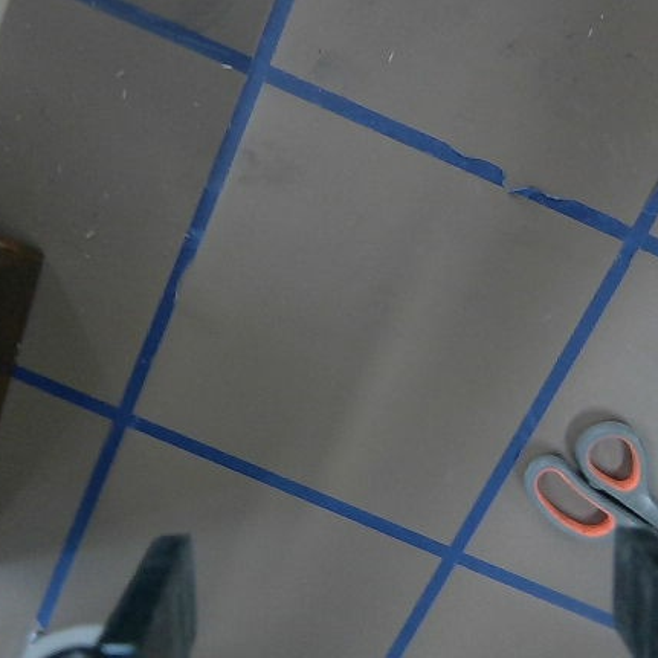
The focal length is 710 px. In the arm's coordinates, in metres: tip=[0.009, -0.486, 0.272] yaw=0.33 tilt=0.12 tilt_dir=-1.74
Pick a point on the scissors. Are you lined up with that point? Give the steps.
Scissors: at (623, 483)
Spot straight below the gripper: (394, 295)
Gap right in the image ≈ 0.143 m
Gap up in the image ≈ -0.124 m
Image right, in the arm's axes = (cos(yaw), sin(yaw)) = (cos(0.33), sin(0.33)) = (0.946, 0.324)
Image up, in the arm's axes = (-sin(yaw), cos(yaw)) = (-0.324, 0.946)
Move = gap right · image right + gap up · image up = 0.143 · (0.946, 0.324) + (-0.124) · (-0.324, 0.946) = (0.175, -0.071) m
Target = tip + move = (0.009, -0.486) + (0.175, -0.071) = (0.184, -0.557) m
Length of the move = √(0.175² + (-0.071)²) = 0.189 m
Lined up (within 0.02 m)? 0.189 ≥ 0.02, so no
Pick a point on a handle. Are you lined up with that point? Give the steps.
Handle: at (548, 463)
Spot straight below the gripper: (394, 295)
Gap right in the image ≈ 0.096 m
Gap up in the image ≈ -0.111 m
Image right, in the arm's axes = (cos(yaw), sin(yaw)) = (cos(0.33), sin(0.33)) = (0.946, 0.324)
Image up, in the arm's axes = (-sin(yaw), cos(yaw)) = (-0.324, 0.946)
Move = gap right · image right + gap up · image up = 0.096 · (0.946, 0.324) + (-0.111) · (-0.324, 0.946) = (0.127, -0.074) m
Target = tip + move = (0.009, -0.486) + (0.127, -0.074) = (0.136, -0.560) m
Length of the move = √(0.127² + (-0.074)²) = 0.147 m
Lined up (within 0.02 m)? 0.147 ≥ 0.02, so no
